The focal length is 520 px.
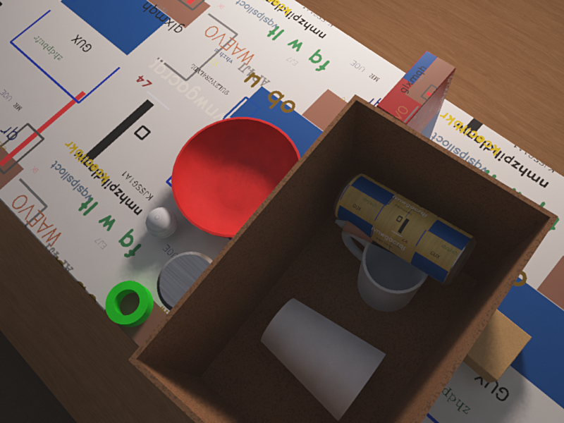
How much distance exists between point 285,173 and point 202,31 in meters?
0.285

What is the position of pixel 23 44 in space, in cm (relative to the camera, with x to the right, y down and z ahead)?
(-40.8, -26.3, 81.4)

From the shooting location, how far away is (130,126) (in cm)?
74.1

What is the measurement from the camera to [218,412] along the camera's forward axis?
0.472m

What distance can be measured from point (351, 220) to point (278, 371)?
0.685 feet

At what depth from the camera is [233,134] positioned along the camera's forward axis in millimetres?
695

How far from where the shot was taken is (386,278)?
0.623m

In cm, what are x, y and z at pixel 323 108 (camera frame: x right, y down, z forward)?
(5.9, -14.5, 72.6)

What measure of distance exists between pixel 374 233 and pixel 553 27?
1321 millimetres

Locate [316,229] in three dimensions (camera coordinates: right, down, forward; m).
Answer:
(0.043, 0.022, 0.642)

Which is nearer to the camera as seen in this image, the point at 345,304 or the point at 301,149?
the point at 345,304

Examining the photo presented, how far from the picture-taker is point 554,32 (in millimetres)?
1478

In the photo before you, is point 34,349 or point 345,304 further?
point 34,349

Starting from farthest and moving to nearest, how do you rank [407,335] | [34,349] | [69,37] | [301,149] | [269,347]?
1. [34,349]
2. [69,37]
3. [301,149]
4. [407,335]
5. [269,347]

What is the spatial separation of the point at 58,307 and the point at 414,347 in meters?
1.011

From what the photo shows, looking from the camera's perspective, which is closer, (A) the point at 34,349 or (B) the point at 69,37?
(B) the point at 69,37

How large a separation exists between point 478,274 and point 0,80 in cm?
74.1

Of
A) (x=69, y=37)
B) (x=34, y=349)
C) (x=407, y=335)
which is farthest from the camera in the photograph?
(x=34, y=349)

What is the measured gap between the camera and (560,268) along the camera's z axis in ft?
2.024

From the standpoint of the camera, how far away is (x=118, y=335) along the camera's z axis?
126.3 cm

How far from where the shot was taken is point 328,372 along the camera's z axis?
51.7 cm

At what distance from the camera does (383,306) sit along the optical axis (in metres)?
0.585

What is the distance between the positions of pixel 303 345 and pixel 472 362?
0.189m
